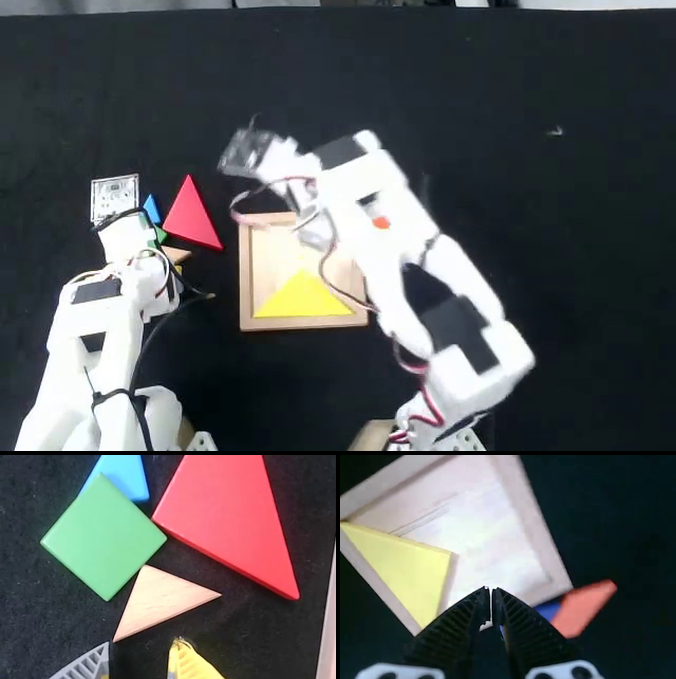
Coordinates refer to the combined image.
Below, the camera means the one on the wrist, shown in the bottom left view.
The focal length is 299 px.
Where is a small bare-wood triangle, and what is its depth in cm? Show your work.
Position in the image: (158, 606)
Edge pixels: (144, 565), (167, 619)
Apparent span = √((167 − 144)² + (619 − 565)²) = 59 px
Actual span ≈ 2.4 cm
Depth = focal length × actual span / apparent span = 299 × 2.4 / 59 = 12.2 cm
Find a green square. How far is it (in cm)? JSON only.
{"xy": [103, 544], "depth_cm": 11.6}
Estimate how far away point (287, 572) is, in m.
0.122
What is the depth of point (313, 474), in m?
0.126
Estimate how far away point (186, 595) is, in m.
0.121
